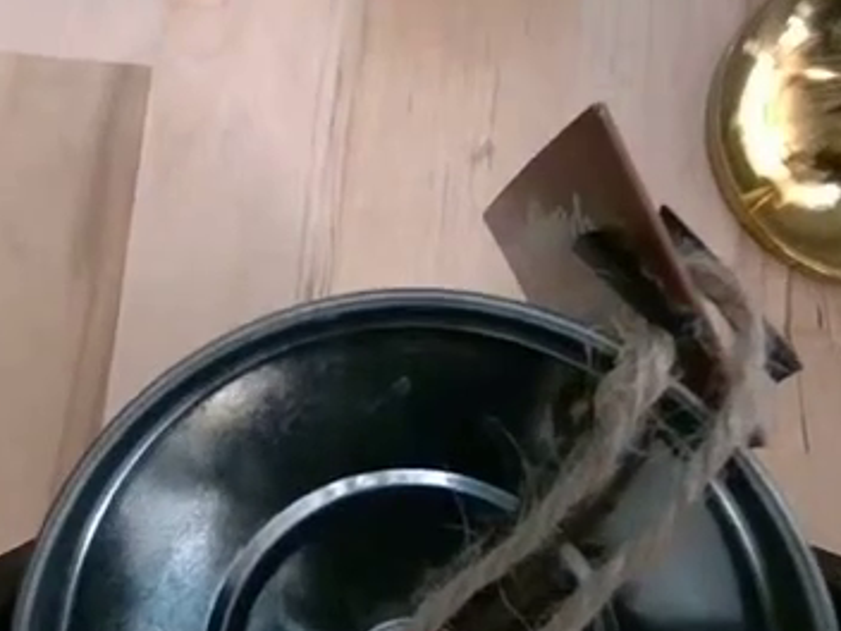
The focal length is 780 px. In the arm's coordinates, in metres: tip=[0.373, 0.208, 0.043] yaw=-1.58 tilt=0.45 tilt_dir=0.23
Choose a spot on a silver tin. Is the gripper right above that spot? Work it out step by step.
Silver tin: at (426, 601)
Where the gripper would land: (419, 541)
Error right in the image ≈ 0.001 m
Error up in the image ≈ -0.003 m
Image right, in the arm's axes = (cos(yaw), sin(yaw)) = (cos(-1.58), sin(-1.58)) = (-0.009, -1.000)
Image up, in the arm's axes = (-sin(yaw), cos(yaw)) = (1.000, -0.009)
Move = error right · image right + error up · image up = 0.001 · (-0.009, -1.000) + (-0.003) · (1.000, -0.009) = (-0.003, -0.001) m
New position = tip + move = (0.373, 0.208) + (-0.003, -0.001) = (0.370, 0.207) m
Length of the move = √((-0.003)² + (-0.001)²) = 0.003 m
Lined up (within 0.02 m)? 0.003 < 0.02, so yes
